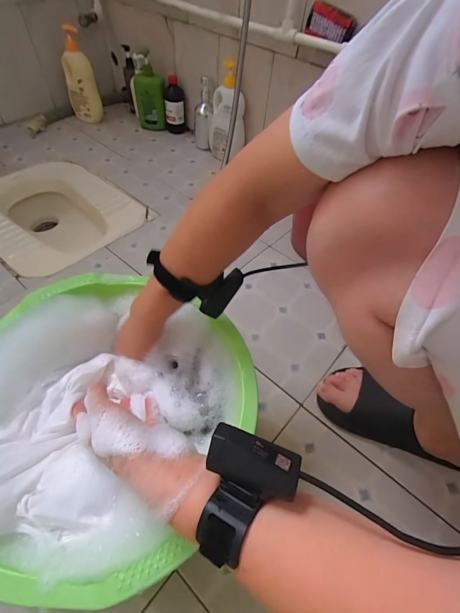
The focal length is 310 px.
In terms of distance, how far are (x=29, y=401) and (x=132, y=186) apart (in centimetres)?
73.5

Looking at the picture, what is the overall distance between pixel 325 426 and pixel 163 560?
1.128 ft

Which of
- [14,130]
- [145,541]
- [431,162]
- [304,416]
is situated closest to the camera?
[431,162]

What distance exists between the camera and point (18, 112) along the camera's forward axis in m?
1.108

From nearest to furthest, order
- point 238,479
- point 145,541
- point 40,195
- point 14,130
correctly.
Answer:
1. point 238,479
2. point 145,541
3. point 40,195
4. point 14,130

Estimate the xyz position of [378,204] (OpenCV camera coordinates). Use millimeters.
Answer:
(98, -67, 201)

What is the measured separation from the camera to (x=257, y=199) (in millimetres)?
280

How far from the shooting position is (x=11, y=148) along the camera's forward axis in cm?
102.1

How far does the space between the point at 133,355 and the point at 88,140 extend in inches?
39.00

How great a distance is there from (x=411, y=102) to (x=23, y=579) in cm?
45.7

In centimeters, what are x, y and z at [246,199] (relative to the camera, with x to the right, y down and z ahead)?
(1.6, -9.9, 28.2)

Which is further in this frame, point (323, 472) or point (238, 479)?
point (323, 472)

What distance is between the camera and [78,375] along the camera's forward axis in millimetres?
417

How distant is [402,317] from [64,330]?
0.418 m

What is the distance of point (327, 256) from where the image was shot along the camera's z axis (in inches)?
9.64

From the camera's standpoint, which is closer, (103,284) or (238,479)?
(238,479)

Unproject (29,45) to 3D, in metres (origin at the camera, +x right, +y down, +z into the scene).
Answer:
(-0.666, -0.871, 1.018)

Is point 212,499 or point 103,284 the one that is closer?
point 212,499

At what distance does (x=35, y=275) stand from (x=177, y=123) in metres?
0.767

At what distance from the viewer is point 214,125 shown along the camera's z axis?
3.186ft

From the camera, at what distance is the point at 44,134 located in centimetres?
106.1

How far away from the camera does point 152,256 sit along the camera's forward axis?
1.216 feet

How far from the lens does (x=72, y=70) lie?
102.1 centimetres
